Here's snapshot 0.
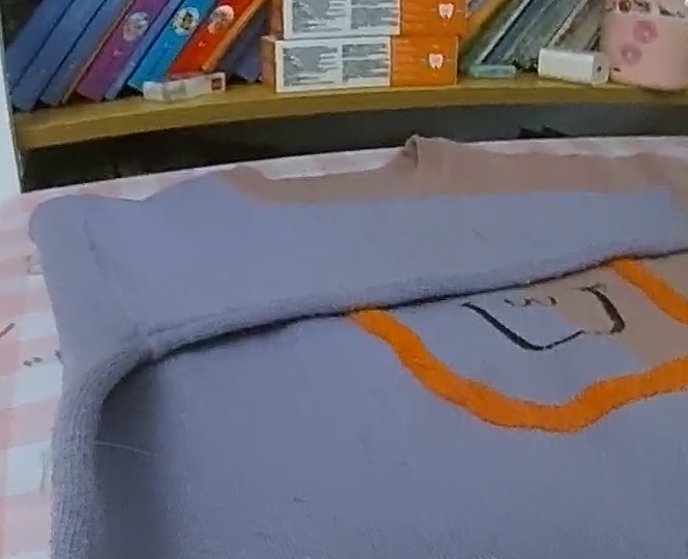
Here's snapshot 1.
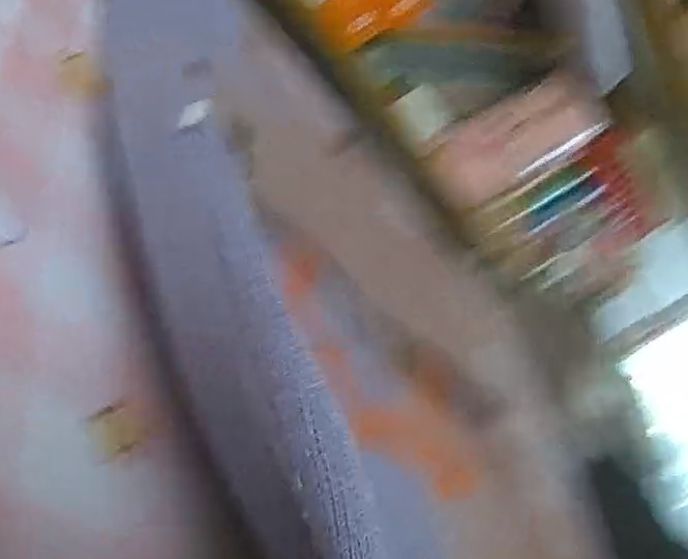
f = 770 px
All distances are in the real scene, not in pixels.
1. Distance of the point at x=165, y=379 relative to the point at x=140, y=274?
3.5cm
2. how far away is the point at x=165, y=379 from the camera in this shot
20.9cm
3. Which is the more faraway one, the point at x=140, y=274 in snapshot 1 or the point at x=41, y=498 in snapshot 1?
The point at x=140, y=274 in snapshot 1
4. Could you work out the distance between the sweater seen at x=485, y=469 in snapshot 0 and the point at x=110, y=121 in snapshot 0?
42.1cm
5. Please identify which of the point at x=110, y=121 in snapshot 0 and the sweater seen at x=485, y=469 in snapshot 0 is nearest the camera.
The sweater seen at x=485, y=469 in snapshot 0
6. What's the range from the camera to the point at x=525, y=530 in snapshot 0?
17.9cm
